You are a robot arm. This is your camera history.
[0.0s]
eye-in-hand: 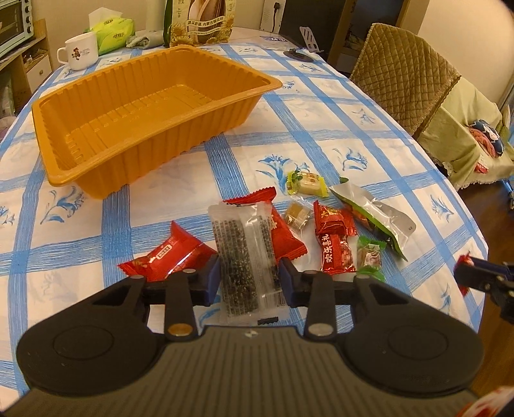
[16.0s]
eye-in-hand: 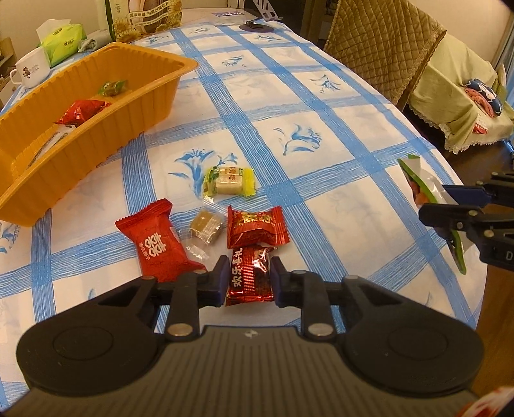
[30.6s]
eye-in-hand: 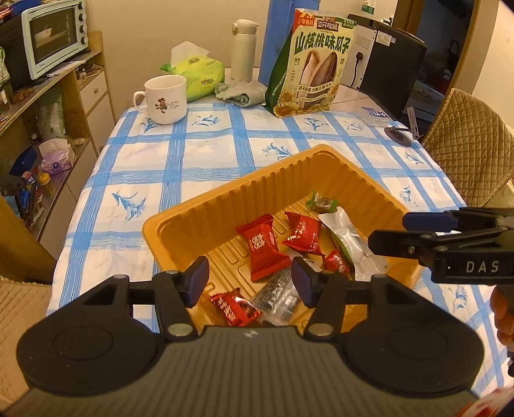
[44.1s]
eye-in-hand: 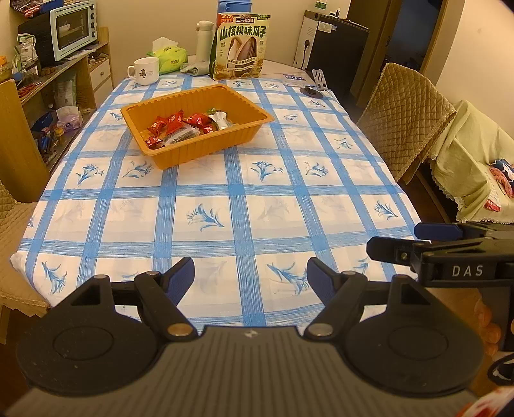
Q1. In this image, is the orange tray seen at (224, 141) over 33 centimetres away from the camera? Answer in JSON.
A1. {"value": true}

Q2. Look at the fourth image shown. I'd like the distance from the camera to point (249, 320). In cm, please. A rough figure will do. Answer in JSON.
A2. {"value_cm": 27}

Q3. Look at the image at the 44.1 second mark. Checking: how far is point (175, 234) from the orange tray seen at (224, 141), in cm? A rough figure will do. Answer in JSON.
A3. {"value_cm": 21}

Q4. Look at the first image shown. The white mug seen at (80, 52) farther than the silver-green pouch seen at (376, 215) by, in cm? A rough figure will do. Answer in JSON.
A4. {"value_cm": 14}

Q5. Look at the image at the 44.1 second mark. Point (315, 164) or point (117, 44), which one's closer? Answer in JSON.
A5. {"value": "point (315, 164)"}

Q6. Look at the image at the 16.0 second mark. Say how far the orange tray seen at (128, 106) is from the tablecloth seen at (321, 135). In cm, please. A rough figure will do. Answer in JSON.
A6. {"value_cm": 21}

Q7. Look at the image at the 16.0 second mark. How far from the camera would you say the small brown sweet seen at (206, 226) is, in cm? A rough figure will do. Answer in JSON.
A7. {"value_cm": 18}

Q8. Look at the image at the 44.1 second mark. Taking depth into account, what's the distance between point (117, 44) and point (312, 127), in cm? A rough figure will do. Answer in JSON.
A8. {"value_cm": 140}

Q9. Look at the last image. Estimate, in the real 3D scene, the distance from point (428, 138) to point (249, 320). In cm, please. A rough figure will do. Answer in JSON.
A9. {"value_cm": 94}

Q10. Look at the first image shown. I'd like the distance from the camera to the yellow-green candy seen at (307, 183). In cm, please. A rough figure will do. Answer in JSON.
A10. {"value_cm": 24}

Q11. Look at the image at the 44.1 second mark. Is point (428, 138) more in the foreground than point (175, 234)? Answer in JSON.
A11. {"value": false}

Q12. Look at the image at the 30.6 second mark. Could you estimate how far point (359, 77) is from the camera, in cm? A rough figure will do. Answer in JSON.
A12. {"value_cm": 85}

